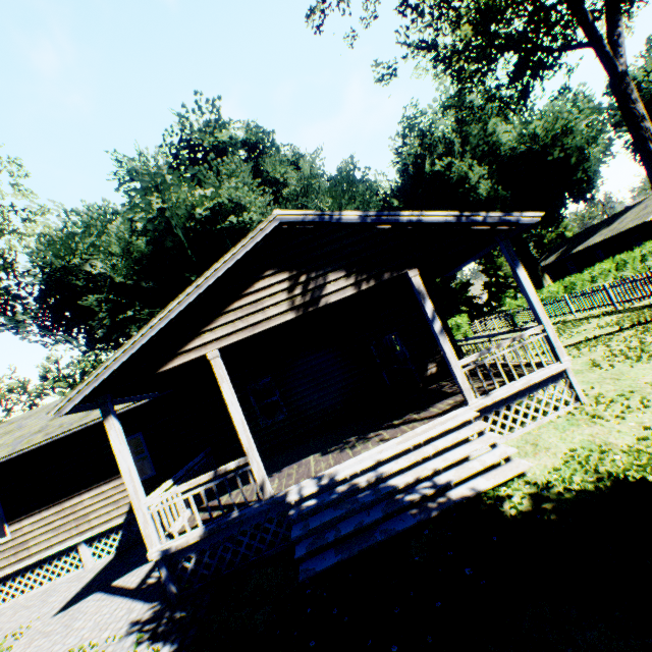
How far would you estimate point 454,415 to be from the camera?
730 centimetres

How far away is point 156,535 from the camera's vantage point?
268 inches

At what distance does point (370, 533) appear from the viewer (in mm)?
5820

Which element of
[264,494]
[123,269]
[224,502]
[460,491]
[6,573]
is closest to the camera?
[460,491]

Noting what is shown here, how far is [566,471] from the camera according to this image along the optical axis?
552 centimetres

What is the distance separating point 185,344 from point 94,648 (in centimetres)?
597

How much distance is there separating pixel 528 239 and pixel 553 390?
45.7 metres

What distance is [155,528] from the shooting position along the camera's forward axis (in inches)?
270

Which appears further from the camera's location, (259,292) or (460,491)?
(259,292)

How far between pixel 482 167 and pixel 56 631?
39.3 m

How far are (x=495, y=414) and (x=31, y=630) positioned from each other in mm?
13324

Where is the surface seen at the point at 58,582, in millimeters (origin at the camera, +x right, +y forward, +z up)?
(-8947, 10906, -8572)

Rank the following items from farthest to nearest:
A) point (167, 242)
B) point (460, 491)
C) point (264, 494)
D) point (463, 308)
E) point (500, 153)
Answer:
point (463, 308) → point (500, 153) → point (167, 242) → point (264, 494) → point (460, 491)

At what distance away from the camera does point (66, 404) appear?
6457mm

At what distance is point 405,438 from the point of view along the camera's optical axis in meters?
7.17

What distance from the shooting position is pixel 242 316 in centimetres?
741

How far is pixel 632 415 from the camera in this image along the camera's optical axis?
636 cm

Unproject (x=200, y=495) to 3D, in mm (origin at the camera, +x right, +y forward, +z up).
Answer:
(-3688, 9555, -4971)

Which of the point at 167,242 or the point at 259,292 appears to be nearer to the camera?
the point at 259,292

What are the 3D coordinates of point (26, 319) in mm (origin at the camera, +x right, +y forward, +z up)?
(-19017, 20734, 421)

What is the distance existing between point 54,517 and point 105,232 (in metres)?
16.8

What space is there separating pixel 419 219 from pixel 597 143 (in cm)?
3092

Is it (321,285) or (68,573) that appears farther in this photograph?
(68,573)
